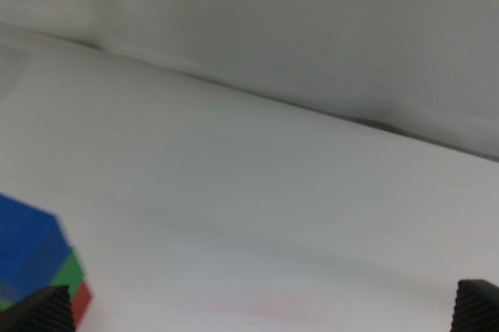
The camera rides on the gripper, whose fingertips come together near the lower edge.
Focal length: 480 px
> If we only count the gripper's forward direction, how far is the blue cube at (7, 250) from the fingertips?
~0.177m
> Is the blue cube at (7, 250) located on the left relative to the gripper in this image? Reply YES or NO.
YES
